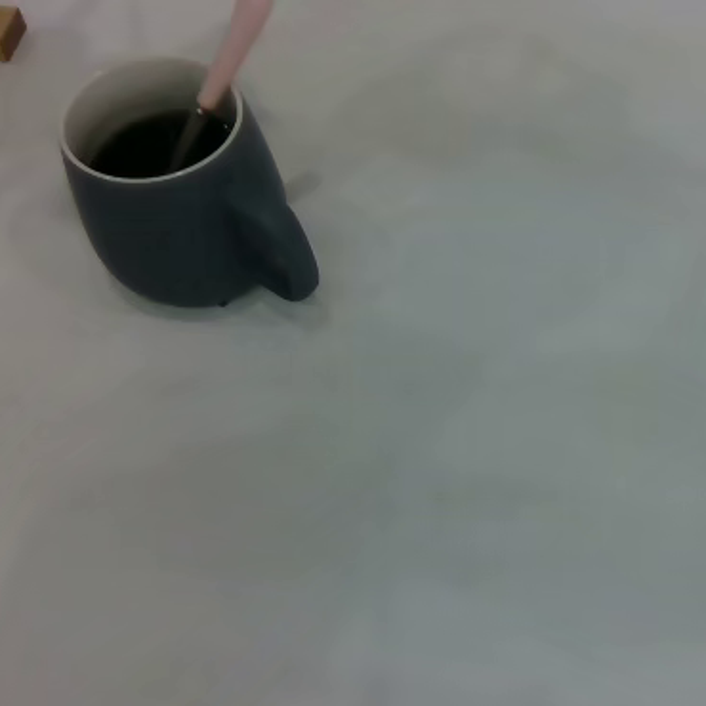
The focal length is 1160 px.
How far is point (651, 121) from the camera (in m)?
0.66
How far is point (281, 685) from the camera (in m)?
0.48
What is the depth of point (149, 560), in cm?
51.4
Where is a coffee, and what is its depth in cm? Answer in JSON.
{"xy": [140, 151], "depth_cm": 56.5}
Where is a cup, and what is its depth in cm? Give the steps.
Position in the image: (203, 233)
Edges: (89, 233), (272, 156)
Span in pixels = √((272 - 89)² + (233 - 156)²) = 199 px
True span ≈ 9.0 cm
Depth = focal length × true span / span in pixels = 1160 × 9.0 / 199 = 52.5 cm
